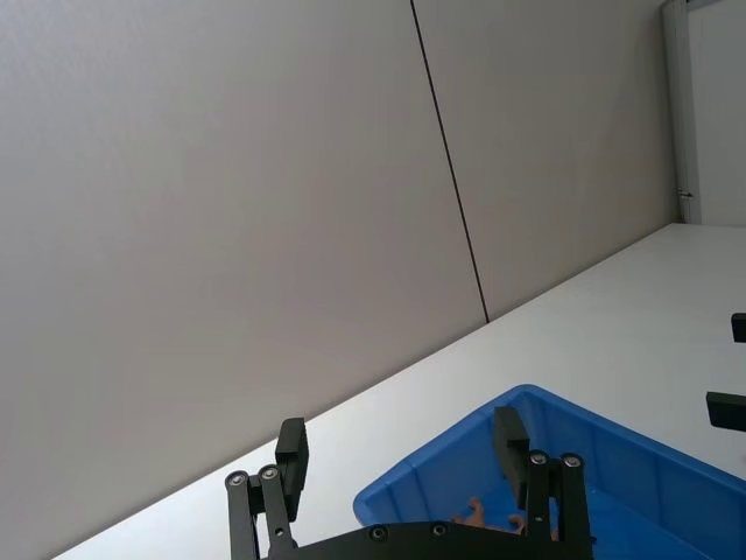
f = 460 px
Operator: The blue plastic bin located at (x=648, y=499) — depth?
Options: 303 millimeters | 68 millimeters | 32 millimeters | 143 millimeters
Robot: 303 millimeters
